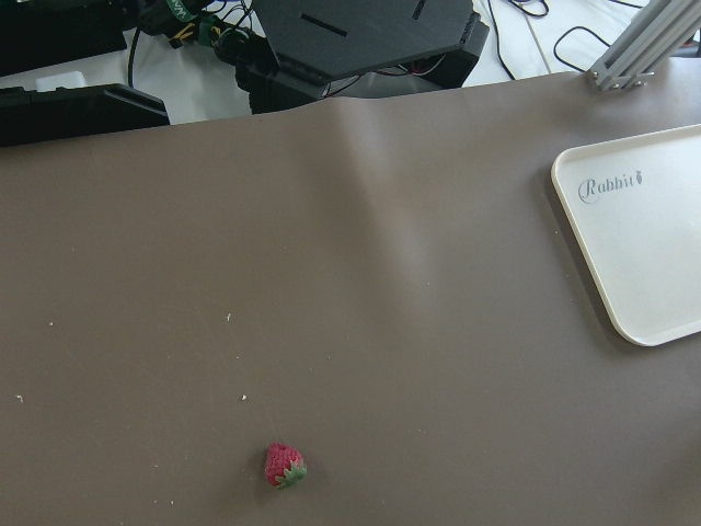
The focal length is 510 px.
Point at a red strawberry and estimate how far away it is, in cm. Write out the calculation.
Position in the image: (286, 468)
Edge pixels: (266, 465), (305, 465)
Apparent size = 305 - 266 = 39 px
Actual size ≈ 3.0 cm
Distance from the camera = focal length × actual size / apparent size = 510 × 3.0 / 39 = 39.2 cm
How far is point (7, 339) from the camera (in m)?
0.423
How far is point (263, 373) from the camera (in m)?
0.446
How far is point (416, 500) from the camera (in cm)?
43.4
